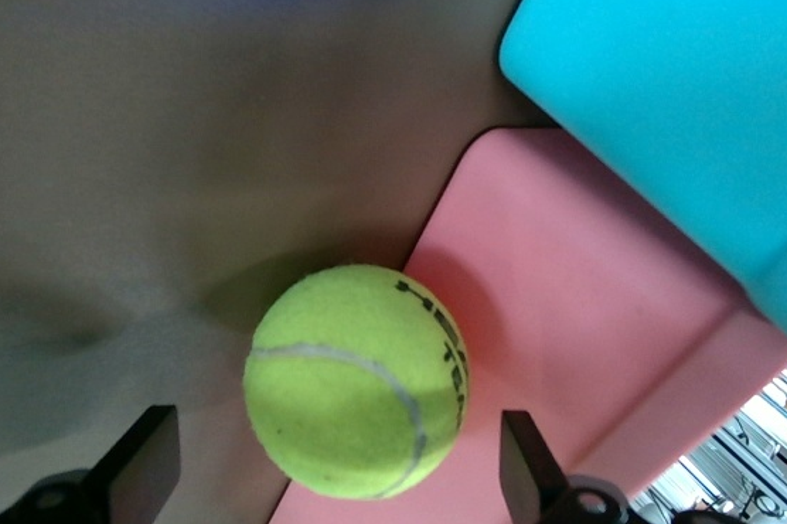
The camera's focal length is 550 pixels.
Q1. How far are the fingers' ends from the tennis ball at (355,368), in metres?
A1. The fingertips are 0.04 m from the tennis ball at (355,368).

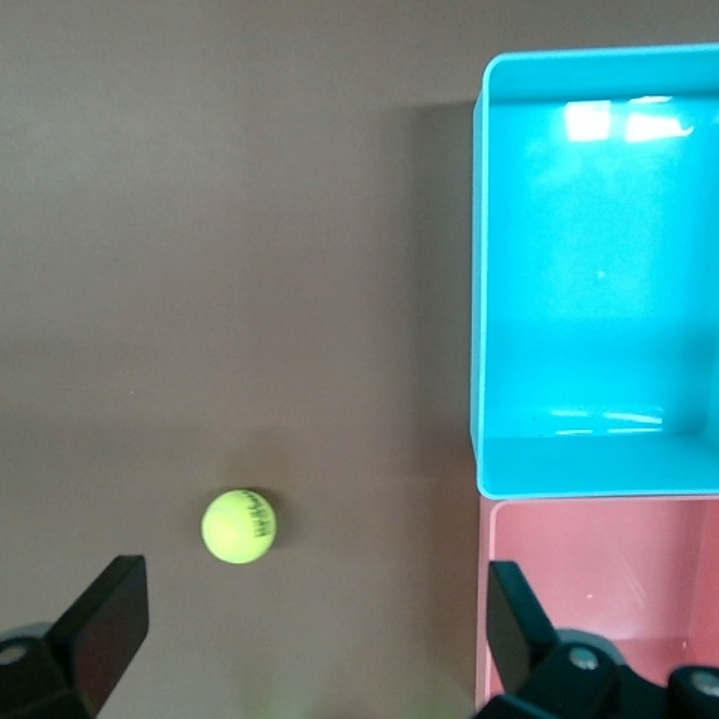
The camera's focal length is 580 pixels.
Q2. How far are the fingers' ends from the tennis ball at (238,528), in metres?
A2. The fingertips are 0.38 m from the tennis ball at (238,528).

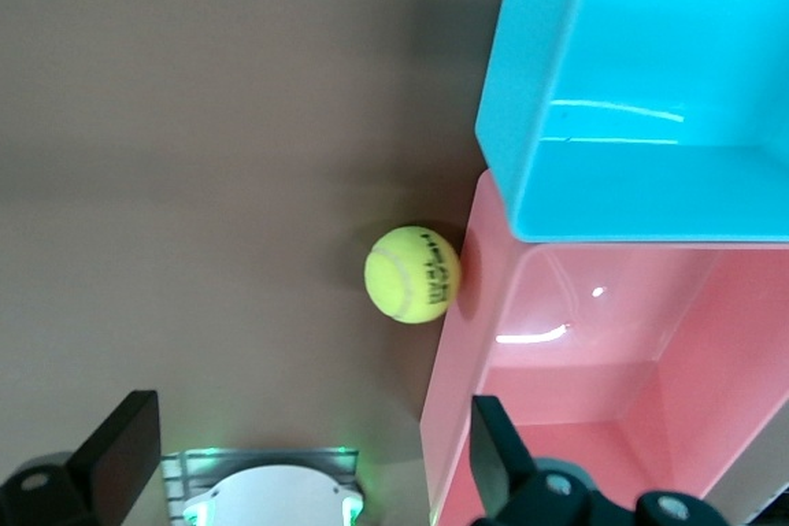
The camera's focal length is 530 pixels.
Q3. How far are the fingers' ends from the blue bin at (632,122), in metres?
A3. The fingertips are 0.30 m from the blue bin at (632,122).

